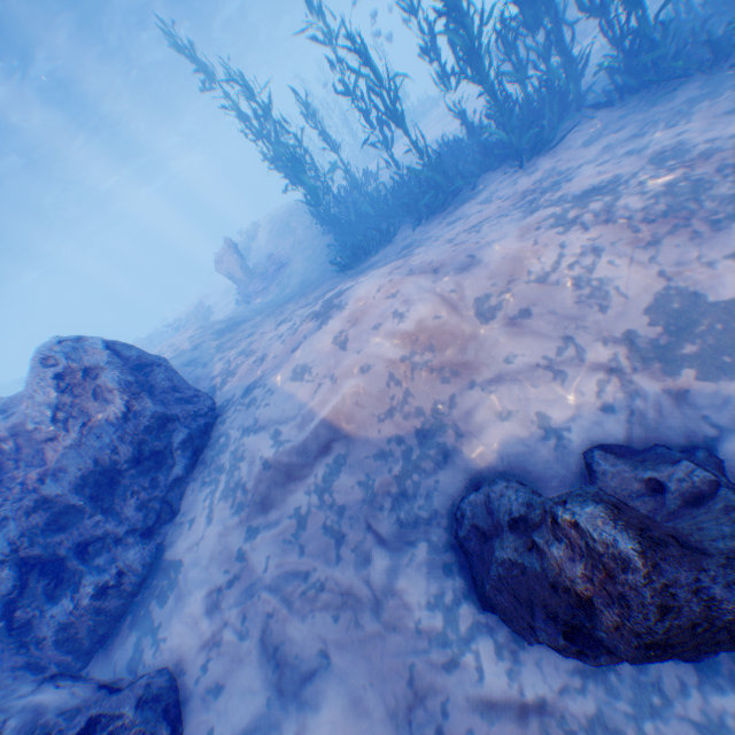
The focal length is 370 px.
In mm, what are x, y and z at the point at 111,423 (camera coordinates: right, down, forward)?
(-4071, 887, 5855)

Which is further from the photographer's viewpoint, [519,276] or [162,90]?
[162,90]

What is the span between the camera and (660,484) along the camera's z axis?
3115 mm

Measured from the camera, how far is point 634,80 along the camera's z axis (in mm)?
7312

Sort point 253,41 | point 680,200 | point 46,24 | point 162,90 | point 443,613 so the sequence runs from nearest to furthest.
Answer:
point 443,613, point 680,200, point 46,24, point 162,90, point 253,41

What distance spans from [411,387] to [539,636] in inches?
113

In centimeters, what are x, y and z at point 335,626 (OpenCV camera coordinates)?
(-34, 281, 398)

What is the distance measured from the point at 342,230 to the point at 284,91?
65.6m

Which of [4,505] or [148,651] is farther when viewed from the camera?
[4,505]

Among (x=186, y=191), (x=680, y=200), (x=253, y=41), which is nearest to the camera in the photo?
(x=680, y=200)

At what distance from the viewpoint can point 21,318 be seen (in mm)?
57312

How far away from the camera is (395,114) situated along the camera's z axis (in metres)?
8.91

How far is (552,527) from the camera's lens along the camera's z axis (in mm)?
2510

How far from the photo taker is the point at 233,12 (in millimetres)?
25297

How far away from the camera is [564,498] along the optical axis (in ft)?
8.52

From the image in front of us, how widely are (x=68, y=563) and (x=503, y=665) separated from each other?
228 inches

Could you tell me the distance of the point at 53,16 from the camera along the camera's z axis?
1458cm

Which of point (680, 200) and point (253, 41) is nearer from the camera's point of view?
point (680, 200)

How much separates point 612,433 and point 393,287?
356 cm

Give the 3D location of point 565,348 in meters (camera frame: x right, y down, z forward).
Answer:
(2.36, -0.23, 4.39)

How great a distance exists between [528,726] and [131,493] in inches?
228

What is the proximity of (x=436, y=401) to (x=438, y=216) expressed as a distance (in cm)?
696

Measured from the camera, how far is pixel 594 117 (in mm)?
8117
